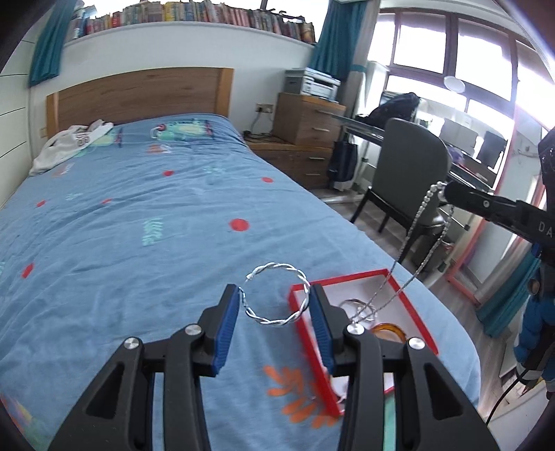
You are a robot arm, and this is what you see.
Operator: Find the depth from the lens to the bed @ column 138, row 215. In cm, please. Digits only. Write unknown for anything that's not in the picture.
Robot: 44.7
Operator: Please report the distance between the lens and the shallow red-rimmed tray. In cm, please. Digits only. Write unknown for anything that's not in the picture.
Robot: 32.7
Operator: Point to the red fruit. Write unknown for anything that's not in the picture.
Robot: unknown
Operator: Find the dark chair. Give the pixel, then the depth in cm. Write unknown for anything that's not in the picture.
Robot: column 409, row 166, 82.1 centimeters
